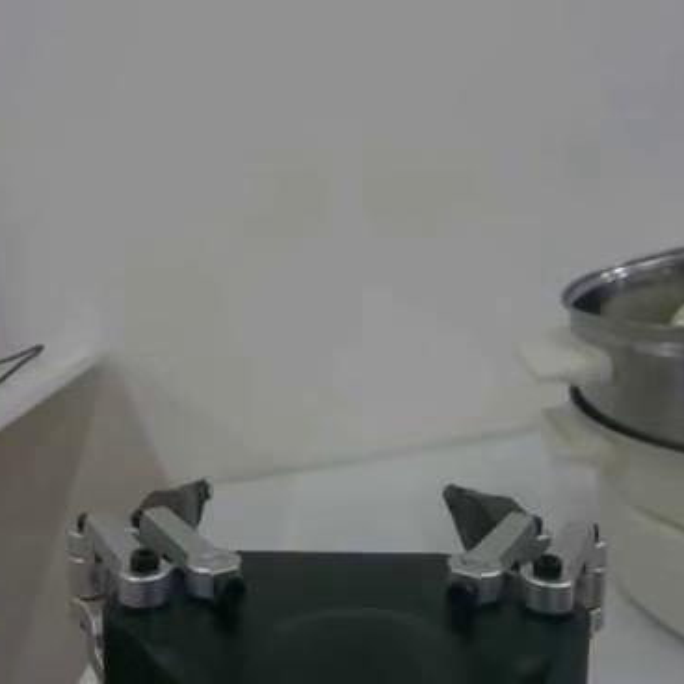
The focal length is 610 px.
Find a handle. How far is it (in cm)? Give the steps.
Position in the image: (560, 359)
Edge pixels: (519, 355), (608, 355)
Apparent size = 608 − 519 = 89 px
Actual size ≈ 5.8 cm
Distance from the camera = focal length × actual size ÷ apparent size = 610 × 5.8 ÷ 89 = 39.8 cm
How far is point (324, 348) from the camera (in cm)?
74.5
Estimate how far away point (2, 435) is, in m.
0.808
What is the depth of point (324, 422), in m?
0.766
